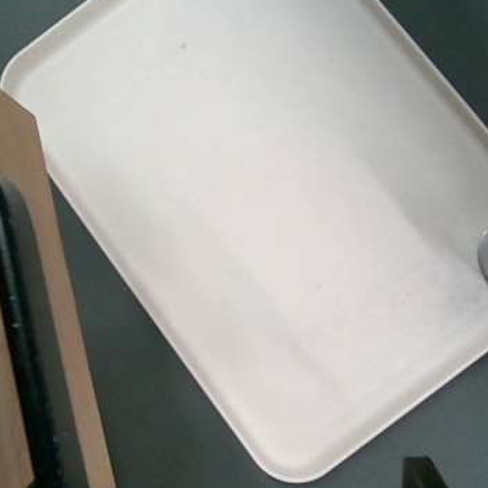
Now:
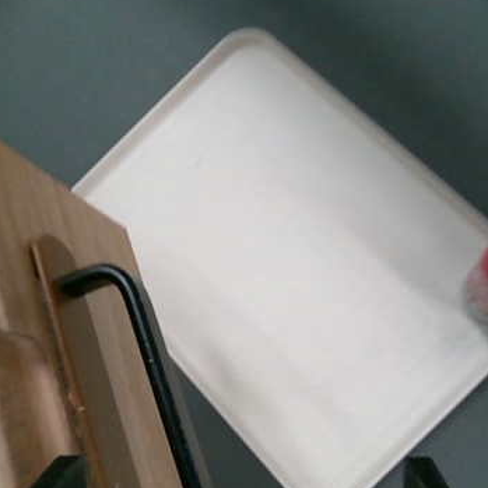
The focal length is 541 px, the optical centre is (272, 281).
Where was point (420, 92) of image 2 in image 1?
[466, 1]
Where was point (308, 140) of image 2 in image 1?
[323, 38]
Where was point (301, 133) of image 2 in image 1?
[315, 28]
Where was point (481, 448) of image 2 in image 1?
[474, 426]
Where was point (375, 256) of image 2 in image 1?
[385, 192]
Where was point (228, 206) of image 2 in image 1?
[215, 105]
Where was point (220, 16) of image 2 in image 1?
out of view
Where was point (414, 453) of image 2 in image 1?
[398, 424]
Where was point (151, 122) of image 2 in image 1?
out of view
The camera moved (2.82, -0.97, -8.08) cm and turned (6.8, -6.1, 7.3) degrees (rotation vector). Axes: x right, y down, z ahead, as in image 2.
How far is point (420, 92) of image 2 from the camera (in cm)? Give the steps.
In image 1: (466, 1)
Lens distortion: small
Without the rotation = (466, 1) rotated by (-6.8, 6.1, -7.3) degrees = (487, 44)
Disparity in x = 487 − 420 = 67 px
Pixels from centre = 487 − 272 = 215 px
Depth = (focal length × move right − pixels from centre × move ahead) ÷ disparity = (541 × 2.82 − 215 × (-8.08)) ÷ 67 = (1525.62 − (-1737.2)) ÷ 67 = 3262.82 ÷ 67 = 48.7 cm
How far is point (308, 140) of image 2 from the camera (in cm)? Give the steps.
In image 1: (323, 38)
Lens distortion: small
Without the rotation = (323, 38) rotated by (-6.8, 6.1, -7.3) degrees = (352, 101)
Disparity in x = 352 − 308 = 44 px
Pixels from centre = 352 − 272 = 80 px
Depth = (focal length × move right − pixels from centre × move ahead) ÷ disparity = (541 × 2.82 − 80 × (-8.08)) ÷ 44 = (1525.62 − (-646.4)) ÷ 44 = 2172.02 ÷ 44 = 49.4 cm
